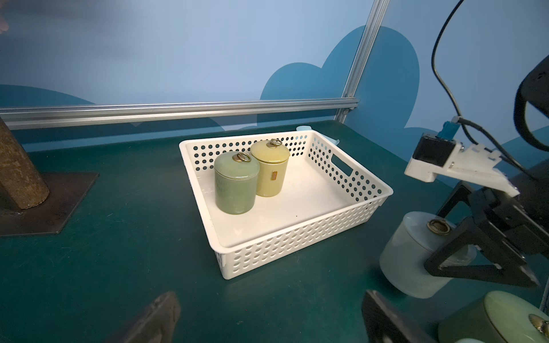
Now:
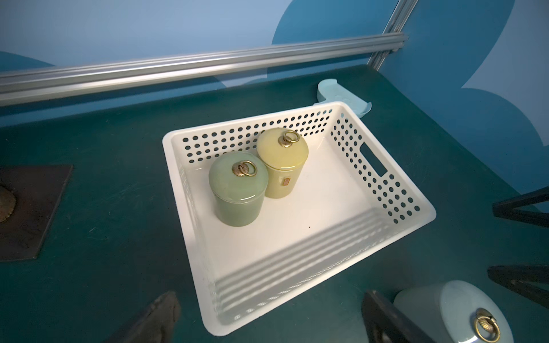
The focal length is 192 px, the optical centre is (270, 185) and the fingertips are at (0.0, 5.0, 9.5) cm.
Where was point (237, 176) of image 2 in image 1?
[236, 161]
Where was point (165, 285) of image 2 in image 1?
[169, 255]
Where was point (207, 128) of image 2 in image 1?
[212, 140]
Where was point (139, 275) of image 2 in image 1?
[147, 248]
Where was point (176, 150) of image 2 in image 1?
[188, 154]
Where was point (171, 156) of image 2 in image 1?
[186, 156]
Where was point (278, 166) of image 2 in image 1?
[267, 159]
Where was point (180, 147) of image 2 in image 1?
[191, 153]
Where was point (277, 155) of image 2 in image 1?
[266, 153]
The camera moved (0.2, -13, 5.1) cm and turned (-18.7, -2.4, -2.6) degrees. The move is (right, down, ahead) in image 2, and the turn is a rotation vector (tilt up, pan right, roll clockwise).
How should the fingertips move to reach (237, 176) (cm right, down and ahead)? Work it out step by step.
Same point in image 1: (236, 161)
Lens distortion: small
Without the rotation = (236, 161) rotated by (18.7, 2.4, 2.6) degrees = (244, 91)
Parallax in y = 91 - 176 = -85 px
Pixels from centre = 91 - 185 = -94 px
Depth = (focal length * move down - pixels from centre * move ahead) / parallax = (192 * (-13) - (-94) * 5.1) / (-85) = (-2496 - (-479.4)) / (-85) = -2016.6 / (-85) = 23.7 cm
Right of the camera = (x - centre x) * depth / focal length = (237 - 270) * 23.7 / 192 = -4.1 cm
Down from the camera = (y - centre y) * depth / focal length = (176 - 185) * 23.7 / 192 = -1.1 cm
From the fingertips = (right, down, depth) - fingertips = (-4.1, -1.1, 23.7) - (0.0, 5.0, 9.5) = (-4.1, -6.1, 14.2) cm
Between the fingers? no
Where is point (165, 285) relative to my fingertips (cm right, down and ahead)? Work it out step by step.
Same point in image 1: (169, 255)
Lens distortion: small
Without the rotation = (169, 255) rotated by (18.7, 2.4, 2.6) degrees = (183, 185)
Parallax in y = 185 - 285 = -100 px
Pixels from centre = 185 - 185 = 0 px
Depth = (focal length * move down - pixels from centre * move ahead) / parallax = (192 * (-13) - 0 * 5.1) / (-100) = (-2496 - 0) / (-100) = -2496 / (-100) = 25.0 cm
Right of the camera ~ -13.8 cm
Down from the camera ~ 12.0 cm
From the fingertips = (right, down, depth) - fingertips = (-13.8, 12.0, 25.0) - (0.0, 5.0, 9.5) = (-13.8, 7.0, 15.5) cm
Between the fingers? no
